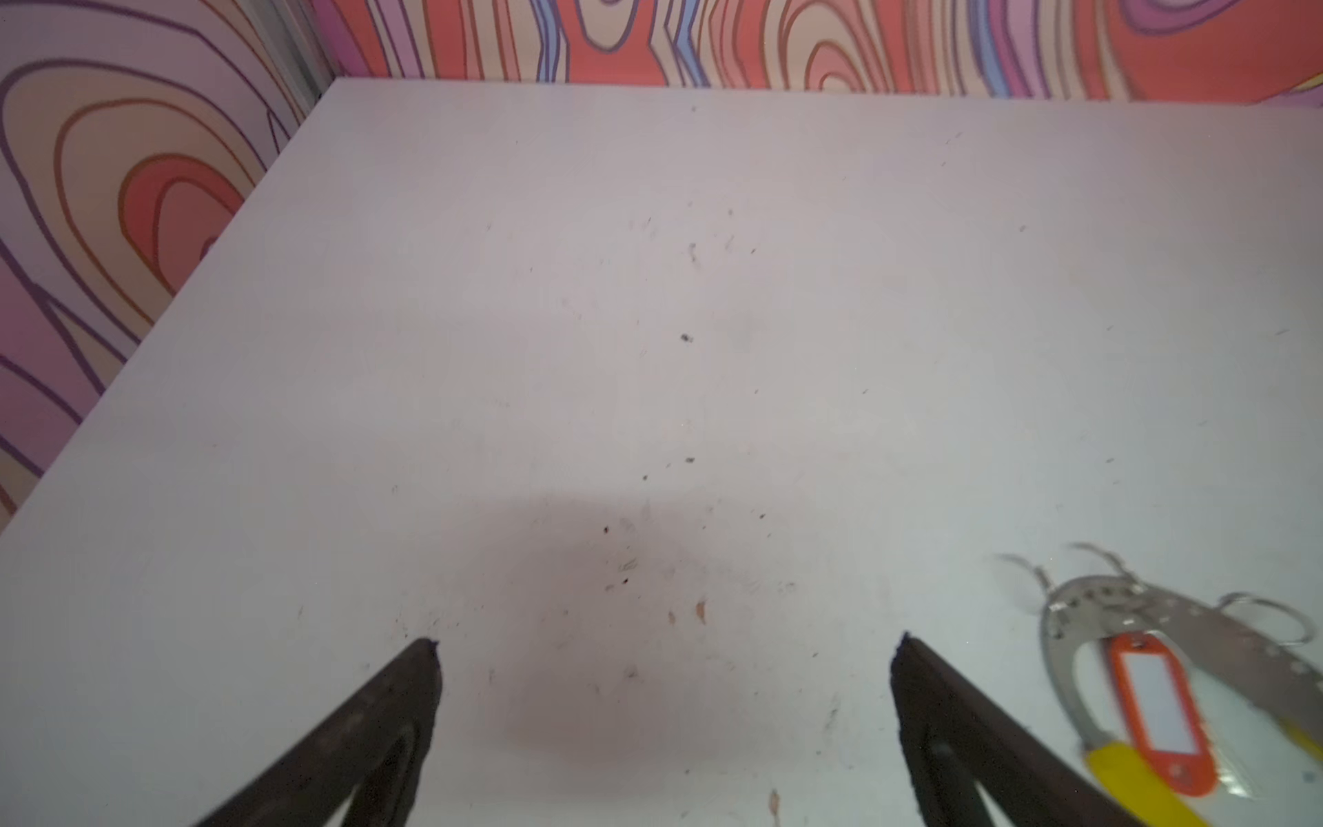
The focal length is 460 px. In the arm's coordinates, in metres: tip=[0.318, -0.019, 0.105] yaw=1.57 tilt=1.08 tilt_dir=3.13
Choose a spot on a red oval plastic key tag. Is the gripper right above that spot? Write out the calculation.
Red oval plastic key tag: pixel (1160, 710)
Where the gripper would land: (653, 713)
Gap right in the picture ≈ 0.193 m
Gap up in the picture ≈ 0.000 m
Picture right, in the arm's axes = (cos(yaw), sin(yaw)) = (cos(1.57), sin(1.57)) = (0.001, 1.000)
Picture up, in the arm's axes = (-sin(yaw), cos(yaw)) = (-1.000, 0.001)
Move = gap right · picture right + gap up · picture up = 0.193 · (0.001, 1.000) + 0.000 · (-1.000, 0.001) = (0.000, 0.193) m
Goal = tip + move = (0.318, -0.019) + (0.000, 0.193) = (0.318, 0.174) m
Length of the move = √(0.000² + 0.193²) = 0.193 m
Lined up (within 0.02 m)? 0.193 ≥ 0.02, so no
